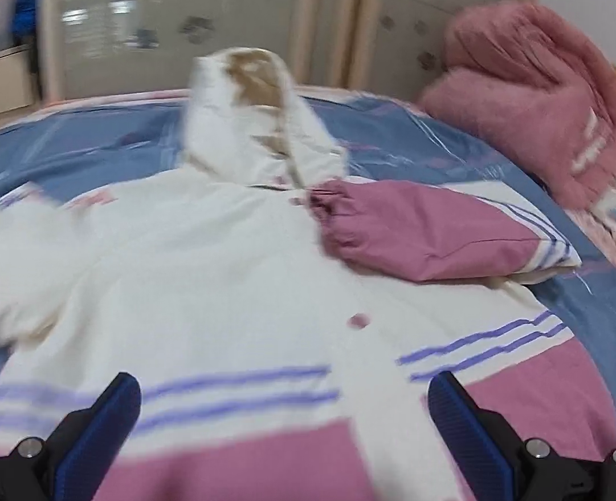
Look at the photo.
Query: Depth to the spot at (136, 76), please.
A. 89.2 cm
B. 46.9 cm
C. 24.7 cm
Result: A. 89.2 cm
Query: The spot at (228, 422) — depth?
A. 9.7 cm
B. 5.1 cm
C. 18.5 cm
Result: C. 18.5 cm
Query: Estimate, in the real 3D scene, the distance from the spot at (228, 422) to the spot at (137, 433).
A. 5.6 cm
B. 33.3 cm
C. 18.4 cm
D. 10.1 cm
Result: A. 5.6 cm
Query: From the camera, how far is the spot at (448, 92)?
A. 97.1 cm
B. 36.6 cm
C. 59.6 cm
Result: A. 97.1 cm
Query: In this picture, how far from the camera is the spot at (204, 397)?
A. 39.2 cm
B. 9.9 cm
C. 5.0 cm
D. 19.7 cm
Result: D. 19.7 cm
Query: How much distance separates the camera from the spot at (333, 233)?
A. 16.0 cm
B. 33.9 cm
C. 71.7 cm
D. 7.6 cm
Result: B. 33.9 cm
